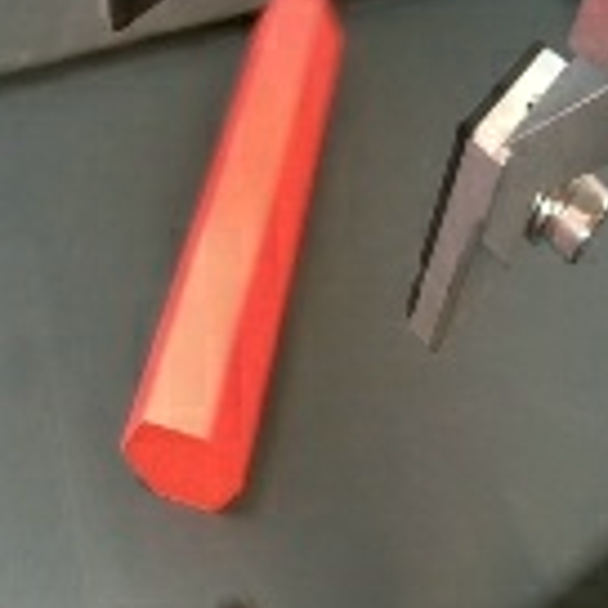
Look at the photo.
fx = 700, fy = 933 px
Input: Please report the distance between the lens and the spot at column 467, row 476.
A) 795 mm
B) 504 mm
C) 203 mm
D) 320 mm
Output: C)
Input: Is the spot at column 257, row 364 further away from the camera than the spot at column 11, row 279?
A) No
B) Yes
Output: A)
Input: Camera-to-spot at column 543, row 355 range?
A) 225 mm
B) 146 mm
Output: A)
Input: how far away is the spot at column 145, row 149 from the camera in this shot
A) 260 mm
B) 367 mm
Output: A)
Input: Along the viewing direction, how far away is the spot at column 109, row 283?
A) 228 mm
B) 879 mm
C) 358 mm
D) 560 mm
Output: A)
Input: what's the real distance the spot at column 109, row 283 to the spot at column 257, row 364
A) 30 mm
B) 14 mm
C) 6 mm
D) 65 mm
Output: D)
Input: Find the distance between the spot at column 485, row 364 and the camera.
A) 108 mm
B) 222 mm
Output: B)
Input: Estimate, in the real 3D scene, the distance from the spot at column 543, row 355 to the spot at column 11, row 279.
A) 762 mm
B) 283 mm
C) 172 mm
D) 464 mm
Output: C)
